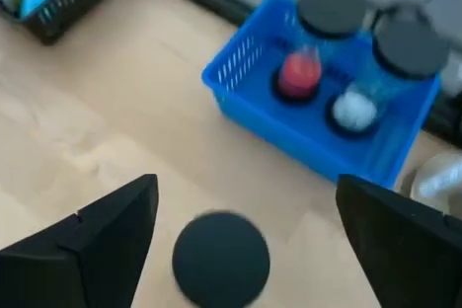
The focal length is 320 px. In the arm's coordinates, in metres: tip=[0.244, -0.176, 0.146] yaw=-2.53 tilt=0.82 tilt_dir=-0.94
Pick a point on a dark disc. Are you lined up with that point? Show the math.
Dark disc: at (221, 258)
Spot straight below the gripper: (240, 216)
Gap right in the image ~ -0.010 m
Gap up in the image ~ -0.019 m
Image right, in the arm's axes = (cos(yaw), sin(yaw)) = (cos(-2.53), sin(-2.53)) = (-0.819, -0.574)
Image up, in the arm's axes = (-sin(yaw), cos(yaw)) = (0.574, -0.819)
Move = gap right * image right + gap up * image up = -0.010 * (-0.819, -0.574) + (-0.019) * (0.574, -0.819) = (-0.003, 0.021) m
Target = tip + move = (0.244, -0.176) + (-0.003, 0.021) = (0.241, -0.155) m
Length of the move = sqrt((-0.003)**2 + 0.021**2) = 0.021 m
Lined up (within 0.02 m)? 0.021 >= 0.02, so no
